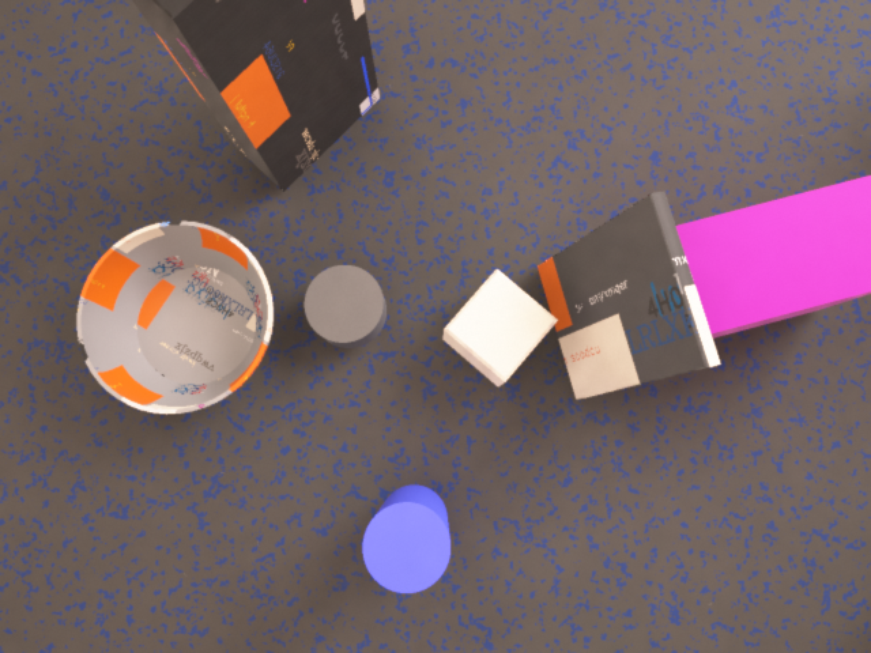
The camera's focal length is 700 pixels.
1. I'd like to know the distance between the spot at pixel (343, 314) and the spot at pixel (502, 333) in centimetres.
approx. 7.3 centimetres
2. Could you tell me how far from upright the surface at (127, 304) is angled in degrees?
approx. 32°
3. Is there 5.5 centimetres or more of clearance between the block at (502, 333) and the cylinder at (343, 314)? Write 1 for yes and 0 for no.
0
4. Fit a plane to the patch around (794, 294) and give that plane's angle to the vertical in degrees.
approx. 90°
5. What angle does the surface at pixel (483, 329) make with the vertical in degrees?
approx. 90°
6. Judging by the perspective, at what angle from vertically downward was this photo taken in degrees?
approx. 8°
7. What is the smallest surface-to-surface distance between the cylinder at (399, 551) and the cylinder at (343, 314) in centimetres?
approx. 6.9 centimetres
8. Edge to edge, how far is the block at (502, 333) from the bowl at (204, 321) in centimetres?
approx. 7.4 centimetres
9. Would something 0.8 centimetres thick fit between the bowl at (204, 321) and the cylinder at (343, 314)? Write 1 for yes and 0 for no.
1
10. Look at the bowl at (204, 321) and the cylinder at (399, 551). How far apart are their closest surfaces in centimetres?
approx. 7.9 centimetres
